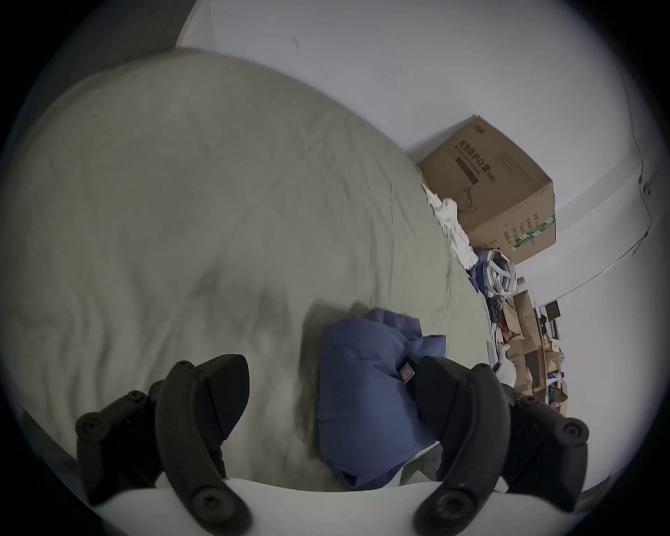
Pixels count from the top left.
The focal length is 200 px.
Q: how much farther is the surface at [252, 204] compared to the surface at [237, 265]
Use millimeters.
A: 38mm.
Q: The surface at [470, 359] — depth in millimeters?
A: 397mm.
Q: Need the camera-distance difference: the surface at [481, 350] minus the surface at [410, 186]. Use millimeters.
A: -150mm.
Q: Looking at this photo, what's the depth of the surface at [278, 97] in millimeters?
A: 395mm.
